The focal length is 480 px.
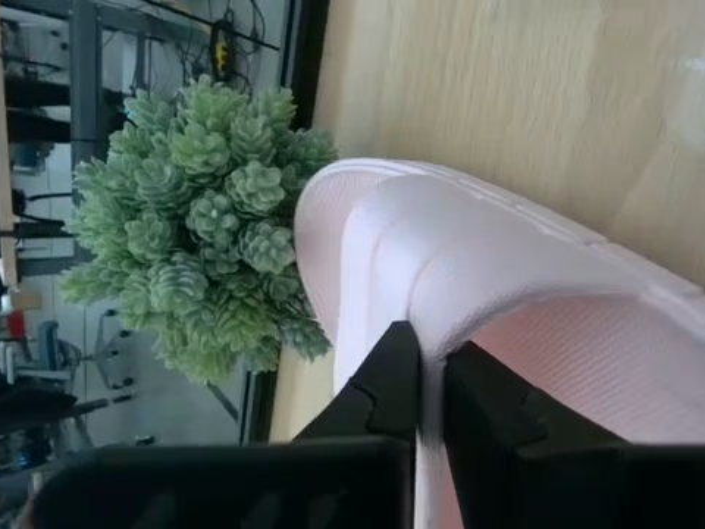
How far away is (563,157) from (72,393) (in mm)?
4032

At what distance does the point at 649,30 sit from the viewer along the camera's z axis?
0.12 m

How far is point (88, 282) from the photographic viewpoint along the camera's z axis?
212mm

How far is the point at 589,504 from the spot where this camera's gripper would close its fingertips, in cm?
6.9

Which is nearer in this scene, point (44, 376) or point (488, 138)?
point (488, 138)

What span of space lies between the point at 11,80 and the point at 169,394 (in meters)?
1.86

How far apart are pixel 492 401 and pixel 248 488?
0.141 ft

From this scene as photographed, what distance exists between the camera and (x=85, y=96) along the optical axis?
80.91 inches

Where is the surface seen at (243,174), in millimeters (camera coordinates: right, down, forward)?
(-39, -33, 176)

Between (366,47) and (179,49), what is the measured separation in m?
2.35

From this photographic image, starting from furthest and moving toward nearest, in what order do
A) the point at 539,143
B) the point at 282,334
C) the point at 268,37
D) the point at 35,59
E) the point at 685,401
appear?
the point at 35,59
the point at 268,37
the point at 282,334
the point at 539,143
the point at 685,401

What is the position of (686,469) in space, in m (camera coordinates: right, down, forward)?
(0.025, 0.016, 0.034)

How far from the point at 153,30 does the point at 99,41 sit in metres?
0.25

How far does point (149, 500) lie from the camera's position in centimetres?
3.7

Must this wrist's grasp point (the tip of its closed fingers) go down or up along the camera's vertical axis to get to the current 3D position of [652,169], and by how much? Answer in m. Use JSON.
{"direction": "up", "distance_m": 0.046}

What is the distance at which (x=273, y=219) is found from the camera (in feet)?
0.62

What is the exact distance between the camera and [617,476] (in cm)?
3.5

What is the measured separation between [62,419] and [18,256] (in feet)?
5.30

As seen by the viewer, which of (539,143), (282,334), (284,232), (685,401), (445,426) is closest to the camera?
(445,426)

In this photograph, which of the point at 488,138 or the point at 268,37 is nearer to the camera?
the point at 488,138

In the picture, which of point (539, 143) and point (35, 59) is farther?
point (35, 59)

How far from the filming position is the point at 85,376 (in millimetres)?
3853

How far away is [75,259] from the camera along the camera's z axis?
7.941ft

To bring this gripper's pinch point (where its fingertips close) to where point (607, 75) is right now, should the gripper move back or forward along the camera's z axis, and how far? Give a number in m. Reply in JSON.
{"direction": "forward", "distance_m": 0.021}

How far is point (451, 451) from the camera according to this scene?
0.09m

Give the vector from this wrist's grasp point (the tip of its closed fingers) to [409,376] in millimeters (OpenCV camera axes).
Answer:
(-9, -2, -30)

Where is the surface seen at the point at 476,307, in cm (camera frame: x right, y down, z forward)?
(2.4, 0.8, 9.2)
